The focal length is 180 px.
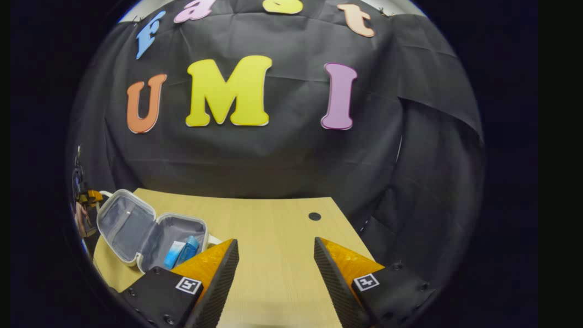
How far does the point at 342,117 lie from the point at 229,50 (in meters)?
0.58

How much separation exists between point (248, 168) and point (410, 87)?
3.255ft

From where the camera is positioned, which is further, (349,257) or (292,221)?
(292,221)

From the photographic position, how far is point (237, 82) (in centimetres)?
63.3

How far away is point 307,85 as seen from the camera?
0.68 meters

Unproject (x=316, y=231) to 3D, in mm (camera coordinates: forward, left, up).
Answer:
(659, -105, -293)

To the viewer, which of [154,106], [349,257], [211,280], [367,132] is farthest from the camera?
[367,132]

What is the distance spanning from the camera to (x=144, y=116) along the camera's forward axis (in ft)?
1.94

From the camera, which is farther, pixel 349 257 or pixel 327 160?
pixel 327 160

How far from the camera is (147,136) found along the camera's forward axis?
0.63m

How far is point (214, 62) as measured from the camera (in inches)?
23.06

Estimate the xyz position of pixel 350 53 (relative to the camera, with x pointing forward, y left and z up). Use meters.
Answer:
(0.652, -0.285, 0.582)

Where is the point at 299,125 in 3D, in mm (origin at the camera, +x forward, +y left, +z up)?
(730, -37, 181)

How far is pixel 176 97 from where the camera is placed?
616 mm

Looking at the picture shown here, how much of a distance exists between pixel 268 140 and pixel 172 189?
1.825 ft

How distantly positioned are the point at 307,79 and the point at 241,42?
13.11 inches

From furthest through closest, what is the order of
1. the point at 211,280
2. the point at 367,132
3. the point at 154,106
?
the point at 367,132
the point at 154,106
the point at 211,280

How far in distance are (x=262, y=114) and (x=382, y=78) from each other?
642mm

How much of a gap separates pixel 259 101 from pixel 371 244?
1193mm

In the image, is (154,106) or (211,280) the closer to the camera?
(211,280)

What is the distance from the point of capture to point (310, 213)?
76.9 cm

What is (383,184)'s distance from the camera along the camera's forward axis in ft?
3.21

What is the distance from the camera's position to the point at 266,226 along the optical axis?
2.132 ft
